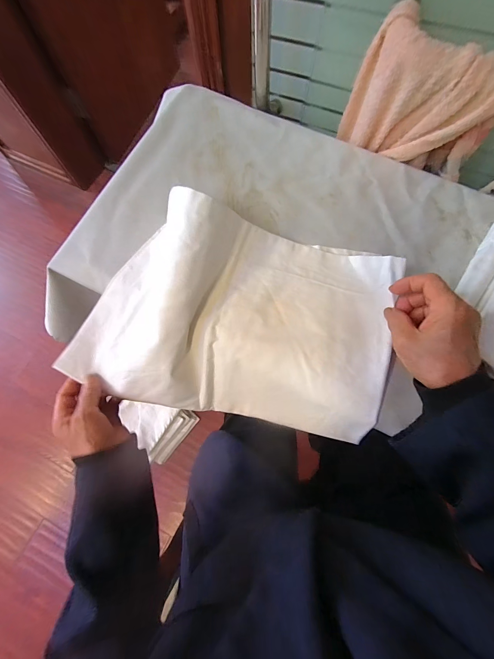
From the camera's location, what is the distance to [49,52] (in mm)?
888

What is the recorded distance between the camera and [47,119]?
98.2 cm

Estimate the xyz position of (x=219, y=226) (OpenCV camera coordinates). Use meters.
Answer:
(-0.030, -0.112, 0.298)

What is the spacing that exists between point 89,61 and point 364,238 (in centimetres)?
124.9

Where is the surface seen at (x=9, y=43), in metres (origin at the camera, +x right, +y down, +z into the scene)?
(-0.709, -0.852, 0.813)

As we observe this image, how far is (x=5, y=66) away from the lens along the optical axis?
837mm

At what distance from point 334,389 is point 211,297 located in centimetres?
18.4

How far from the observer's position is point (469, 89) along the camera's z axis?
0.300 metres

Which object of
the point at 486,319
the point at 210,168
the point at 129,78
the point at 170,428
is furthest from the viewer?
the point at 129,78

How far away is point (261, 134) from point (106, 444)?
19.32 inches

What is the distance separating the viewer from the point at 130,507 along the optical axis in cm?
31.8

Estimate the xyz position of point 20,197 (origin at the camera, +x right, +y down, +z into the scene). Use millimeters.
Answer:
(-1033, -602, 1243)

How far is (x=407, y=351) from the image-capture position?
269mm

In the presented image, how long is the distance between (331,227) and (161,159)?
0.274 metres

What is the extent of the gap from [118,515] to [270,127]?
571 millimetres

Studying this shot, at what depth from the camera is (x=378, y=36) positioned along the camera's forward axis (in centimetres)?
33.2

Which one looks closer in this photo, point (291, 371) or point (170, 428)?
point (291, 371)

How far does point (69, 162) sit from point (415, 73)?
1.284 metres

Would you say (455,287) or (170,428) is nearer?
(455,287)

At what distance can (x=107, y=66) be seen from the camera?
1.007 meters

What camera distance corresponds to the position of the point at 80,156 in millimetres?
1119

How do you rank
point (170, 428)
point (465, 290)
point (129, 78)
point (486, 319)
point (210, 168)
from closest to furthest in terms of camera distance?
point (486, 319) < point (465, 290) < point (210, 168) < point (170, 428) < point (129, 78)

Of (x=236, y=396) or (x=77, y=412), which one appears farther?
(x=236, y=396)
